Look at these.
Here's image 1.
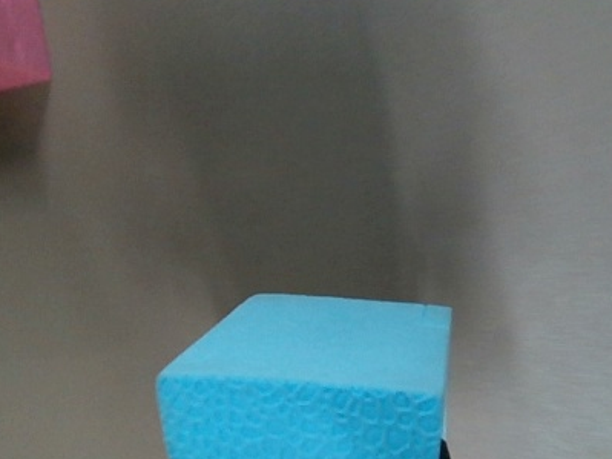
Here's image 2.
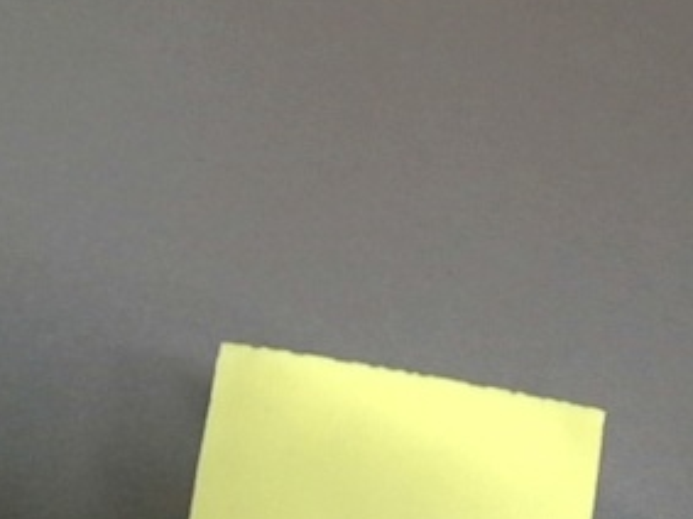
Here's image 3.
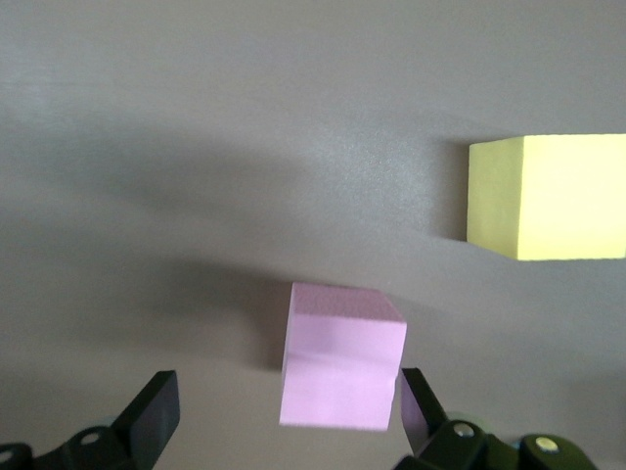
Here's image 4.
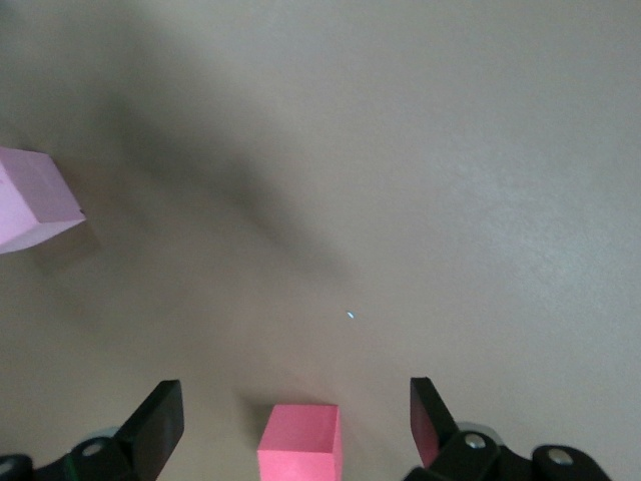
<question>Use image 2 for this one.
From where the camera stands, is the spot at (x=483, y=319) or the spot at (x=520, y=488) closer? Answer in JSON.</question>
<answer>{"estimate": "spot at (x=520, y=488)"}</answer>
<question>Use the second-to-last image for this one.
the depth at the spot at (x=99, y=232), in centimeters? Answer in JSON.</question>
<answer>{"estimate_cm": 23.5}</answer>
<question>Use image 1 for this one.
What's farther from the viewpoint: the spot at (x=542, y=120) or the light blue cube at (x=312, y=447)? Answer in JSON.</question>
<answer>{"estimate": "spot at (x=542, y=120)"}</answer>
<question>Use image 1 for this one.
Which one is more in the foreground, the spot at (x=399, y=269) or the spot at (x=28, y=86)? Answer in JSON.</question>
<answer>{"estimate": "spot at (x=399, y=269)"}</answer>
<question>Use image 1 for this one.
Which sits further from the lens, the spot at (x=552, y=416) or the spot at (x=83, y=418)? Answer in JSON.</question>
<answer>{"estimate": "spot at (x=83, y=418)"}</answer>
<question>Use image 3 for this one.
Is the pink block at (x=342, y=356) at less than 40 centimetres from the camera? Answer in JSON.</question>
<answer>{"estimate": true}</answer>
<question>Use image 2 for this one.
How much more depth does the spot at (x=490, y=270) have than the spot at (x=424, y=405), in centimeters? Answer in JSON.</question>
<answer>{"estimate_cm": 7.1}</answer>
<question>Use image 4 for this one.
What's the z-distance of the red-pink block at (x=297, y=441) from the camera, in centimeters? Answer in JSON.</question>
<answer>{"estimate_cm": 29.8}</answer>
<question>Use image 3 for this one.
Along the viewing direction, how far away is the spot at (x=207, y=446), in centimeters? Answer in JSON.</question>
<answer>{"estimate_cm": 26.2}</answer>
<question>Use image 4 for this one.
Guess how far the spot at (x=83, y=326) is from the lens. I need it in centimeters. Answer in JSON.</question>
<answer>{"estimate_cm": 35.7}</answer>
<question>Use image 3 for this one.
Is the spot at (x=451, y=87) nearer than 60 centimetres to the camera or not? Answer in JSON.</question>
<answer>{"estimate": true}</answer>
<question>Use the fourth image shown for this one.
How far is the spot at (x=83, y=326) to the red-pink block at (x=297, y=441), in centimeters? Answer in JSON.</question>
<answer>{"estimate_cm": 22.5}</answer>
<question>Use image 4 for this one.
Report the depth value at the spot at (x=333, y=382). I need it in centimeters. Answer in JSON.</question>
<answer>{"estimate_cm": 33.9}</answer>
